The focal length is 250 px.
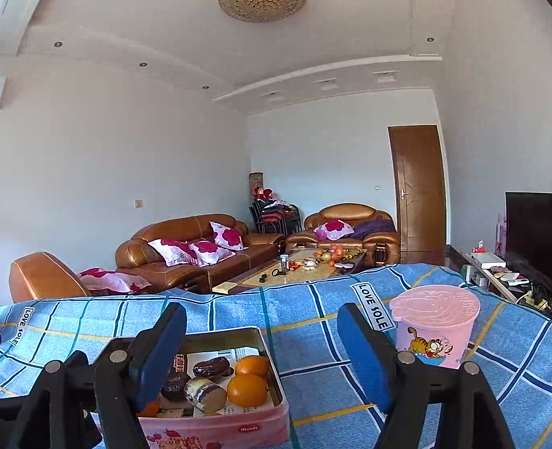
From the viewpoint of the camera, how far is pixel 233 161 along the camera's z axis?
4239 millimetres

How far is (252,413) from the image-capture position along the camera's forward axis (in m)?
0.143

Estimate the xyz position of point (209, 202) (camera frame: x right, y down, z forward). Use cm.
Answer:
(-98.4, -33.2, 361.3)

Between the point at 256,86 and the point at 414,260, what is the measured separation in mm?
3598

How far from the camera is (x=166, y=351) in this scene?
8.0 cm

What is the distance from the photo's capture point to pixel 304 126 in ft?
14.128

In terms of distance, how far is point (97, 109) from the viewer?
6.557 feet

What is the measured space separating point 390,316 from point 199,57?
133.64 inches

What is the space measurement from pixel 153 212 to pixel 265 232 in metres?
1.864

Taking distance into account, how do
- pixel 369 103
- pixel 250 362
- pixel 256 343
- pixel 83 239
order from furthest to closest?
pixel 369 103
pixel 83 239
pixel 256 343
pixel 250 362

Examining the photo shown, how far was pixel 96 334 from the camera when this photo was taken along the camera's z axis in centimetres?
28.4

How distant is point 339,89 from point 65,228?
4.388 m

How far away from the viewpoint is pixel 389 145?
3767mm

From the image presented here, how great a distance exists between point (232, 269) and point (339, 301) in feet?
7.183

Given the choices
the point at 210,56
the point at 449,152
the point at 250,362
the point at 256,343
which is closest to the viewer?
the point at 250,362

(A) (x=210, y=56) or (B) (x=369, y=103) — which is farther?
(B) (x=369, y=103)

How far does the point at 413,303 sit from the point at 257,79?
398.7 centimetres

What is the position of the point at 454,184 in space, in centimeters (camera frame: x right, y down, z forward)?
(284.2, -67.7, 317.8)

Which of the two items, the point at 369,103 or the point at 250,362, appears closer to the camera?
the point at 250,362

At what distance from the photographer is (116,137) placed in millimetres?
2262

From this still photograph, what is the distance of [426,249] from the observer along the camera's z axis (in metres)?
3.661

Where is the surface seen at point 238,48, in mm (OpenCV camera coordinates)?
(-426, -2230, 2547)

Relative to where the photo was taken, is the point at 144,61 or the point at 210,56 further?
the point at 210,56
